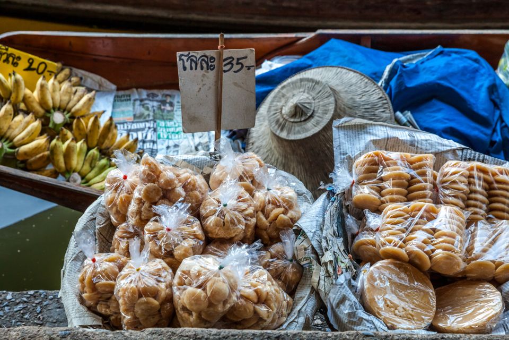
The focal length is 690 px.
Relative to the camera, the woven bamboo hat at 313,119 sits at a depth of 1.74 meters.
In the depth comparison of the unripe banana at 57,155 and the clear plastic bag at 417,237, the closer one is the clear plastic bag.
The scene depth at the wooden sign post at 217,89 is 1.50 meters.
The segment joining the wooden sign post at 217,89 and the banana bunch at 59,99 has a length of 0.90 meters.
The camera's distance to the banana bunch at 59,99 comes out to 2.21 meters.
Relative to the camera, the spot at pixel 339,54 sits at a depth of 2.11 meters.
